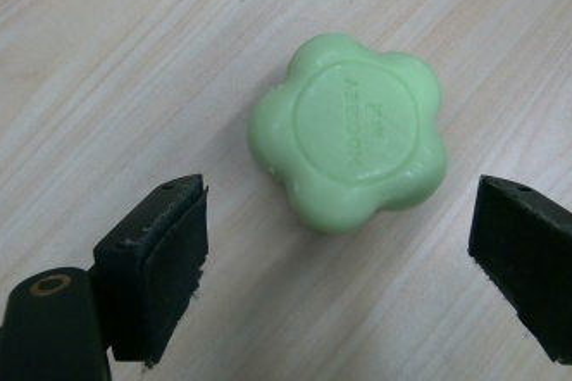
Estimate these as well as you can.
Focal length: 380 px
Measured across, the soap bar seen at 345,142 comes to 0.059 m.
